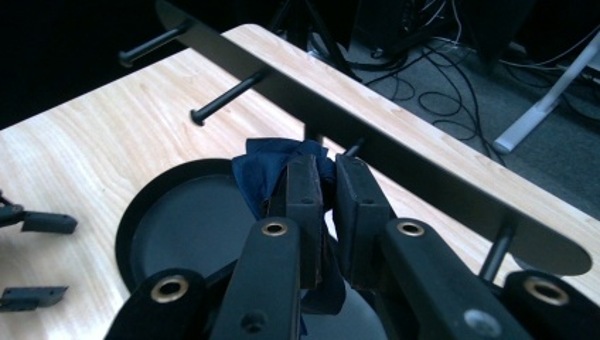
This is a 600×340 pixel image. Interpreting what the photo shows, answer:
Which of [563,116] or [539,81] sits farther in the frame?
[539,81]

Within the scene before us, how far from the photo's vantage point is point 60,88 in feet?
2.739

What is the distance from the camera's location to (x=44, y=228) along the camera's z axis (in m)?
0.287

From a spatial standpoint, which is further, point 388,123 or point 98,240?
point 388,123

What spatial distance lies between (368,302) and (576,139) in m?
1.488

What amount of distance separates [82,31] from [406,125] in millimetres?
882

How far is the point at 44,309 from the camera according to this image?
0.264 meters

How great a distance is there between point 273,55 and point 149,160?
258mm

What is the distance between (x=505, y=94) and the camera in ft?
4.644

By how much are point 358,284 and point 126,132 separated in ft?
1.308

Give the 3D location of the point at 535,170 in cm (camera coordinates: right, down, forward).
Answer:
(89.8, 0.4, 116.0)

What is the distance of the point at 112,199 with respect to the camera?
33.3cm

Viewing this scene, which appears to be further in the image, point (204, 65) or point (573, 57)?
point (573, 57)

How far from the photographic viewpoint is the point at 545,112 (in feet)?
4.237

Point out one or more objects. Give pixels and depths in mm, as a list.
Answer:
- small dark-blue cloth (265, 174): 147 mm
- black metal peg rack (396, 152): 128 mm

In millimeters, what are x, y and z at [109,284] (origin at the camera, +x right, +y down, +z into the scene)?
(-173, 104, 278)

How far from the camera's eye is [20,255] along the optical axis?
0.964 ft

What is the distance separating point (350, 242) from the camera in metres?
0.080
